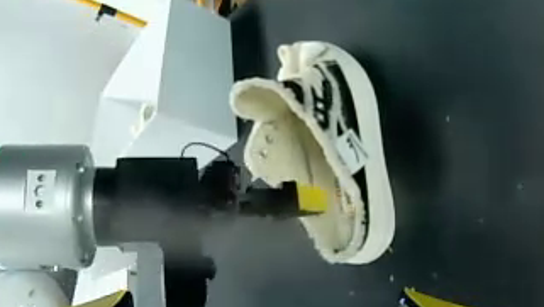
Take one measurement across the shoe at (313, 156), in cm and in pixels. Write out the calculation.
True size ≈ 12.8 cm
Edges: (251, 171), (382, 141)
Apparent size = √((382 − 251)² + (171 − 141)²) = 134 px
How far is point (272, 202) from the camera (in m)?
0.288
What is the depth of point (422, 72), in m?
0.331
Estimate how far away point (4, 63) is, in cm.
139.9
